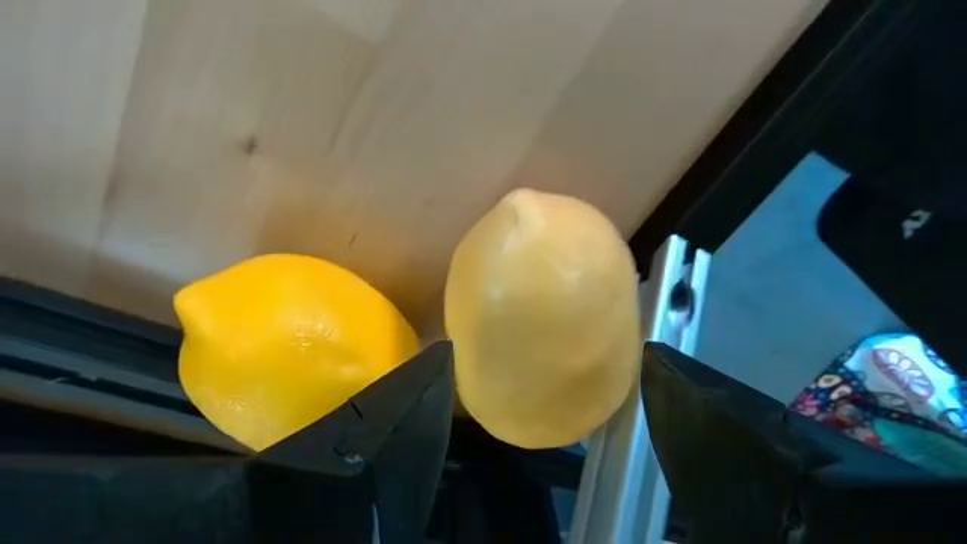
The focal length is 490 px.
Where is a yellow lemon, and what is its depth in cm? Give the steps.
Position in the image: (296, 334)
Endpoints: (186, 392), (366, 284)
Size in the image = sqrt((366 - 186)^2 + (392 - 284)^2) = 210 px
Real size ≈ 5.5 cm
Depth = focal length * real size / size in the image = 490 * 5.5 / 210 = 12.8 cm
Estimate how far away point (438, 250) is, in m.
0.16
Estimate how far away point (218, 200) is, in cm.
14.4
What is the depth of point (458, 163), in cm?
14.6
